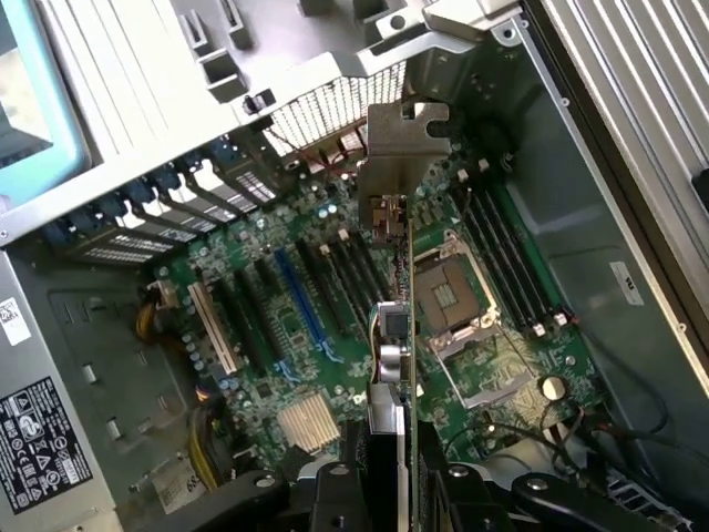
point (445,298) depth from viewpoint: 385mm.
the bare CPU socket @ (448,289) depth (from camera): 387mm.
nearer to lens (point (37,202) / point (235,409)): Point (37,202).
